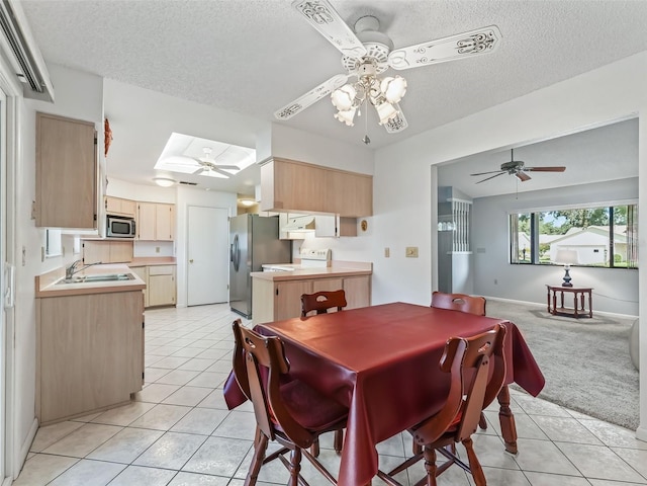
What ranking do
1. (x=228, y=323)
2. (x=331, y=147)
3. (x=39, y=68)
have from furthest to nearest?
(x=228, y=323) > (x=331, y=147) > (x=39, y=68)

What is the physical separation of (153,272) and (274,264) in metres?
2.39

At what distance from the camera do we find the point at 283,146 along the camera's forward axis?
302 cm

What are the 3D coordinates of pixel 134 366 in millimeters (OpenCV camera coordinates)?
(-1404, 915, 2234)

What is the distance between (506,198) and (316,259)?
4740 mm

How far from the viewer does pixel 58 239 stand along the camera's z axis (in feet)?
8.89

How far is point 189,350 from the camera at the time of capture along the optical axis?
3.40 m

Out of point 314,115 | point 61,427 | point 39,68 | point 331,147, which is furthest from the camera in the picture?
point 331,147

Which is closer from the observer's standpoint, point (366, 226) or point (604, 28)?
point (604, 28)

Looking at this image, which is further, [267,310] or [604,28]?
[267,310]

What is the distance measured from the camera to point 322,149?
332 centimetres

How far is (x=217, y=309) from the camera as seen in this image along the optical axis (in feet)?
18.7

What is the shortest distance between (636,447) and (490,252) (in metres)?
5.53

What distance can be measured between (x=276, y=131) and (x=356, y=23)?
5.13 ft

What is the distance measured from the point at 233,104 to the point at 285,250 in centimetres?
322

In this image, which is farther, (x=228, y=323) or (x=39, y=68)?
(x=228, y=323)

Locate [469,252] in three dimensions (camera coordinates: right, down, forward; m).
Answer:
(3.44, 0.23, 7.06)

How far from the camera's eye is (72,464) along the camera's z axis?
1603 millimetres

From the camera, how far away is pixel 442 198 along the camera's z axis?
6.50m

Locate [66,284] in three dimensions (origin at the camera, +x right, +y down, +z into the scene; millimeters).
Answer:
(-1904, 303, 2221)

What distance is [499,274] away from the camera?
6.66 m

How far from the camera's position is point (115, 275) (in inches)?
120

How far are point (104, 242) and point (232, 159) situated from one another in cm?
295
